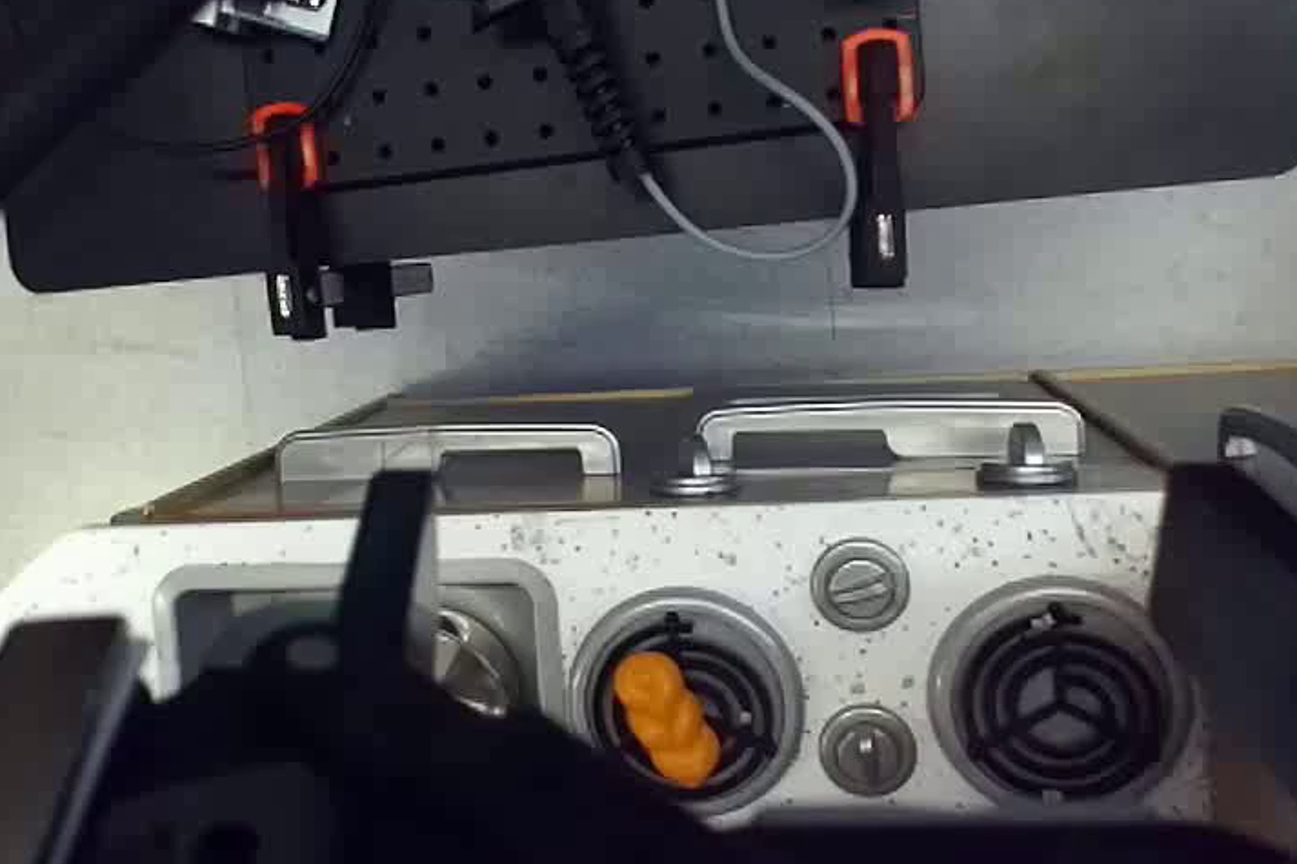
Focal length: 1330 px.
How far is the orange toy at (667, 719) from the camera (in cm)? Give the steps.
True size ≈ 7.8 cm
Edges: (628, 656), (705, 780)
Size in the image = √((705 − 628)² + (780 − 656)²) = 146 px
Depth = focal length × true size / size in the image = 1330 × 7.8 / 146 = 71.1 cm
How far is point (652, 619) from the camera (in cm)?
76.2
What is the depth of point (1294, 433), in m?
0.72
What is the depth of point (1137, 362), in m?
1.26
